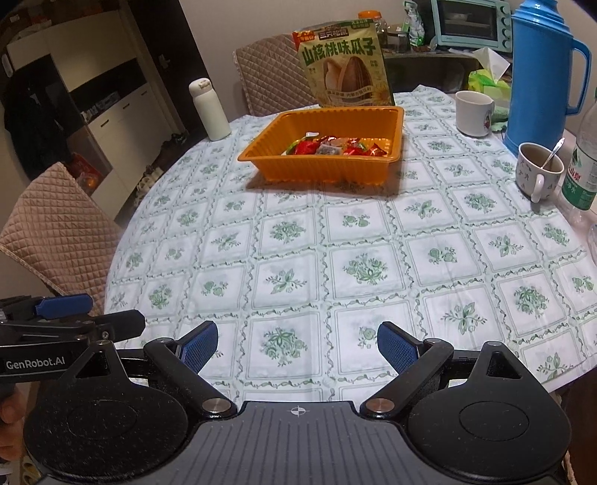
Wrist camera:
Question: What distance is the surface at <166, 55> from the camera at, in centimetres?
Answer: 229.6 centimetres

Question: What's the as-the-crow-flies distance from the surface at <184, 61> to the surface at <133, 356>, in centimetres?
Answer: 344.0 centimetres

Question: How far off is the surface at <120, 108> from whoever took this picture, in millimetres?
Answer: 2006 millimetres

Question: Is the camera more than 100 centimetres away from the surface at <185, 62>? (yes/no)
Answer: yes

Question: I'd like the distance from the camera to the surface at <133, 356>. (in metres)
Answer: 0.081 metres

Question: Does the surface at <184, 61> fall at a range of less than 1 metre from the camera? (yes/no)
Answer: no

